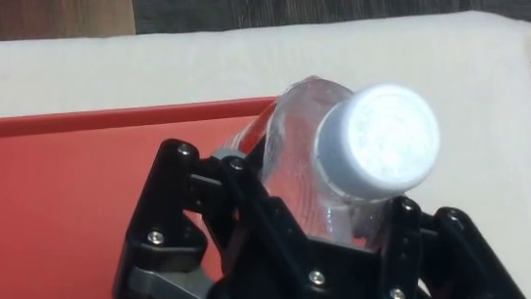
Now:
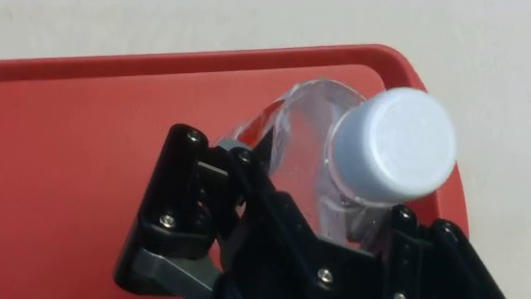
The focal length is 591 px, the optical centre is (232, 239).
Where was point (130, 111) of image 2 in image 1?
[58, 165]
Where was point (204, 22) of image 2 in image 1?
[126, 83]
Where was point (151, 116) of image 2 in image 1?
[79, 169]
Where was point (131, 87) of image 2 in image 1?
[59, 143]
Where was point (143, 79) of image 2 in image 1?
[71, 136]
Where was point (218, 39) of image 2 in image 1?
[139, 97]
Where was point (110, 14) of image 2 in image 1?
[38, 78]
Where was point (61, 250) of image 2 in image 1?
out of view
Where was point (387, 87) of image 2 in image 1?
hidden
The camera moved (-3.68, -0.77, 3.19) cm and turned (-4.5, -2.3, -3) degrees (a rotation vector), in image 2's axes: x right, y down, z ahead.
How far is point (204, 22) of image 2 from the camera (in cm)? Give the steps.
Match in image 1: (126, 83)
Lens distortion: small
Without the rotation = (126, 83) rotated by (4.5, 2.3, 3) degrees = (158, 28)
Disparity in x = 158 − 204 = -46 px
Pixels from centre = 158 − 232 = -74 px
Depth = (focal length × move right − pixels from centre × move ahead) / disparity = (591 × (-3.68) − (-74) × 3.19) / (-46) = (-2174.88 − (-236.06)) / (-46) = -1938.82 / (-46) = 42.1 cm
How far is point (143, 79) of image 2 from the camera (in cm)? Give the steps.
Match in image 1: (71, 136)
Lens distortion: small
Without the rotation = (71, 136) rotated by (4.5, 2.3, 3) degrees = (100, 81)
Disparity in x = 100 − 143 = -43 px
Pixels from centre = 100 − 232 = -132 px
Depth = (focal length × move right − pixels from centre × move ahead) / disparity = (591 × (-3.68) − (-132) × 3.19) / (-43) = (-2174.88 − (-421.08)) / (-43) = -1753.8 / (-43) = 40.8 cm
